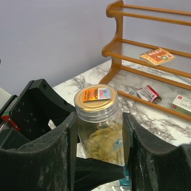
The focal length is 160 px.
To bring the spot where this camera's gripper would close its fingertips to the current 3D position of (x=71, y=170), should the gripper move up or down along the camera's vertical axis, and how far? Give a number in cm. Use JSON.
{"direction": "down", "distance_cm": 3.4}

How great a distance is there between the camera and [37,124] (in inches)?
7.21

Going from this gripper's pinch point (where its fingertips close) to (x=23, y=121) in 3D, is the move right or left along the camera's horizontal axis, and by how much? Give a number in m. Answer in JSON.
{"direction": "left", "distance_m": 0.078}

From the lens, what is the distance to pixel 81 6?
648 millimetres

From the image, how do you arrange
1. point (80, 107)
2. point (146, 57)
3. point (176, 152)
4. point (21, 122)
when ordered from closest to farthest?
1. point (176, 152)
2. point (80, 107)
3. point (21, 122)
4. point (146, 57)

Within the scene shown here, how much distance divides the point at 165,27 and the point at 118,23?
21.4cm

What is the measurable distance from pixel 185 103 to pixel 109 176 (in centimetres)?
49.1

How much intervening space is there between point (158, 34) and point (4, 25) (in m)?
0.601

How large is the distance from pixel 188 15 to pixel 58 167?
0.566 m

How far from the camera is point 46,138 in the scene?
87mm

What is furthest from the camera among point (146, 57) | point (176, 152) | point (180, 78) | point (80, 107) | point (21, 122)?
point (180, 78)

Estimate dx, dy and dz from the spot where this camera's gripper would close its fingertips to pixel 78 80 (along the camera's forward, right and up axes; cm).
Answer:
(59.0, -8.1, 9.0)

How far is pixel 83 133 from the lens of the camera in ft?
0.461

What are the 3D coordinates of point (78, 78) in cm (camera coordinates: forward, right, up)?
(75.0, -7.9, 8.0)

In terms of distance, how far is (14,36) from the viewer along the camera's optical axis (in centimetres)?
56.7

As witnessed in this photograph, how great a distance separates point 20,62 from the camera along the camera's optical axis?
2.044 ft

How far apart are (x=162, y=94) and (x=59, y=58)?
0.469 meters

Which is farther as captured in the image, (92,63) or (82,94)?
(92,63)

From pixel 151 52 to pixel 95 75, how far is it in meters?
0.297

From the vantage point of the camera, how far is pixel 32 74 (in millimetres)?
677

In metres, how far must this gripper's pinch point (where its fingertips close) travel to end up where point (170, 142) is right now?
0.413

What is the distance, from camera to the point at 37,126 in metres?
0.181

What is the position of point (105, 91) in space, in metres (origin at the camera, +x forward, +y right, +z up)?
(0.139, 0.009, 0.004)

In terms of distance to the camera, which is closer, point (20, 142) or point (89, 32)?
point (20, 142)

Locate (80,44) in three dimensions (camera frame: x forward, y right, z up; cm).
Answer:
(74.1, -6.7, 23.7)

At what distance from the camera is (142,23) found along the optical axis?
0.735m

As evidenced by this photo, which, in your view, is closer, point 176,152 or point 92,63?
point 176,152
